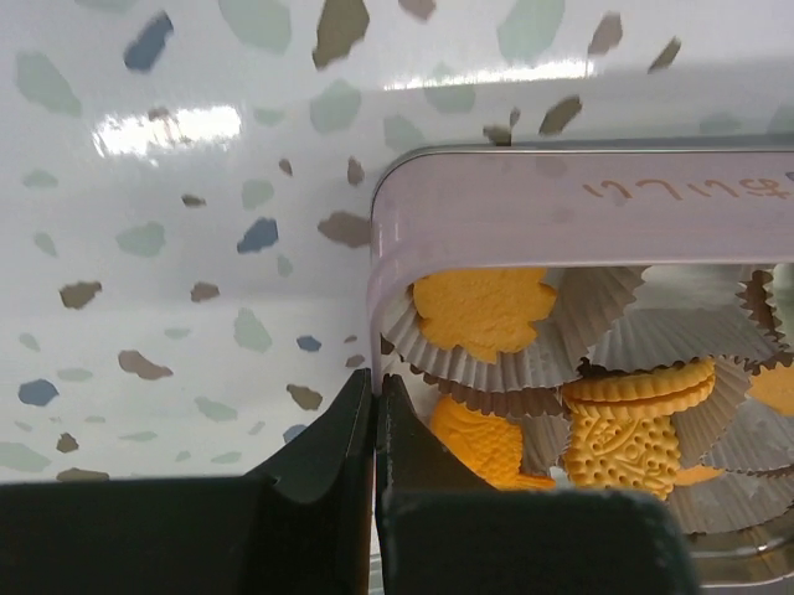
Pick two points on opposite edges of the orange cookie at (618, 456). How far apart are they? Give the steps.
Real size ≈ 4.5 cm
Endpoints: (563, 456), (679, 458)
Size in the image = √((679 - 563)² + (458 - 456)²) = 116 px
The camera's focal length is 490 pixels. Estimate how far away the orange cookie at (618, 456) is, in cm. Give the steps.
Distance from the camera = focal length × real size / size in the image = 490 × 4.5 / 116 = 19.0 cm
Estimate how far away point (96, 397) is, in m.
0.184
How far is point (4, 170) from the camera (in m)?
0.128
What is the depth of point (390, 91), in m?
0.131
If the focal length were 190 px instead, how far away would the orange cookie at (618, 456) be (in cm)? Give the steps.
Distance from the camera = focal length × real size / size in the image = 190 × 4.5 / 116 = 7.4 cm
